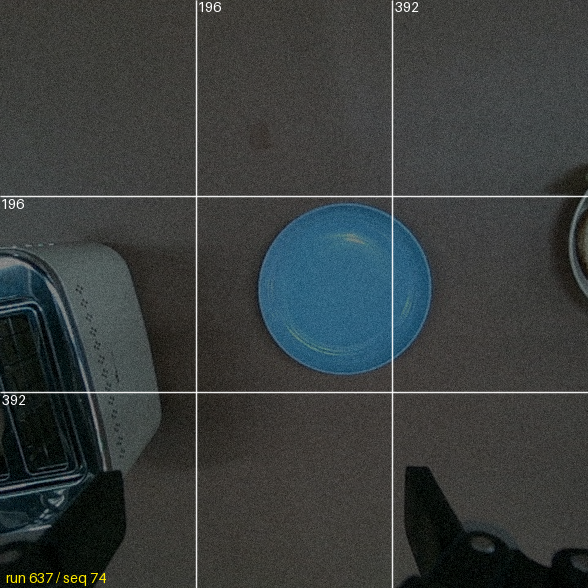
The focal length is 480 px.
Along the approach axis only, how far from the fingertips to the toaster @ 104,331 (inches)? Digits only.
11.0
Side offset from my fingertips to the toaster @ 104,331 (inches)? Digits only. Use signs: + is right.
-6.7
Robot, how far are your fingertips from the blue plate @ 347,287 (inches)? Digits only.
16.1
